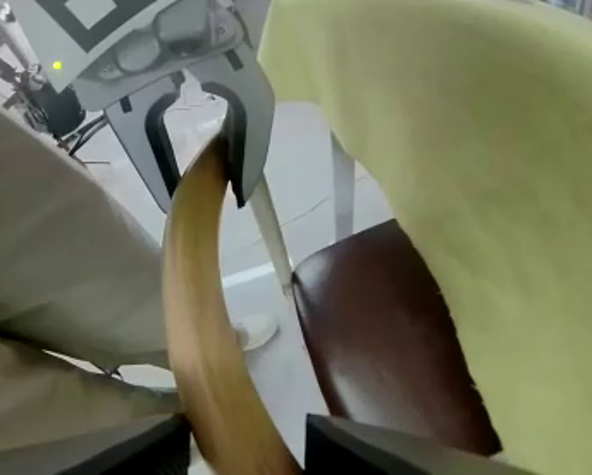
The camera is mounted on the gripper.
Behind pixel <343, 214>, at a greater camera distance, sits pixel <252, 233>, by 536mm.
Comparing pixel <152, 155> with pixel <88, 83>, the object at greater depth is pixel <152, 155>.
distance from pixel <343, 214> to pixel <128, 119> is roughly 565mm
